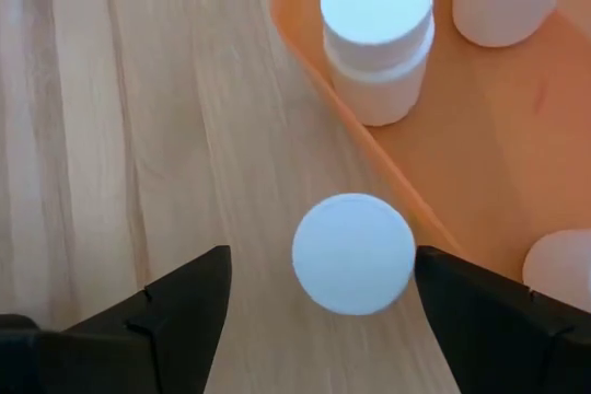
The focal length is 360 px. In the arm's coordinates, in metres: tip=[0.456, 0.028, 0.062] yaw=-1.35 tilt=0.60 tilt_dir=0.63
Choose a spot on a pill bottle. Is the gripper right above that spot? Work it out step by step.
Pill bottle: pixel (354, 254)
Where the gripper would land: (322, 257)
Offset right in the image ≈ 0.011 m
Offset up in the image ≈ 0.001 m
Image right, in the arm's axes = (cos(yaw), sin(yaw)) = (cos(-1.35), sin(-1.35)) = (0.219, -0.976)
Image up, in the arm's axes = (-sin(yaw), cos(yaw)) = (0.976, 0.219)
Move = offset right × image right + offset up × image up = 0.011 × (0.219, -0.976) + 0.001 × (0.976, 0.219) = (0.003, -0.011) m
Goal = tip + move = (0.456, 0.028) + (0.003, -0.011) = (0.459, 0.017) m
Length of the move = √(0.003² + (-0.011)²) = 0.011 m
Lined up (within 0.02 m)? 0.011 < 0.02, so yes
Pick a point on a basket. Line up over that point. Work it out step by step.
Basket: pixel (505, 143)
Where the gripper would land: (322, 257)
Offset right in the image ≈ 0.074 m
Offset up in the image ≈ 0.052 m
Image right, in the arm's axes = (cos(yaw), sin(yaw)) = (cos(-1.35), sin(-1.35)) = (0.219, -0.976)
Image up, in the arm's axes = (-sin(yaw), cos(yaw)) = (0.976, 0.219)
Move = offset right × image right + offset up × image up = 0.074 × (0.219, -0.976) + 0.052 × (0.976, 0.219) = (0.067, -0.061) m
Goal = tip + move = (0.456, 0.028) + (0.067, -0.061) = (0.523, -0.033) m
Length of the move = √(0.067² + (-0.061)²) = 0.091 m
Lined up before moving (within 0.02 m)? 0.091 ≥ 0.02, so no
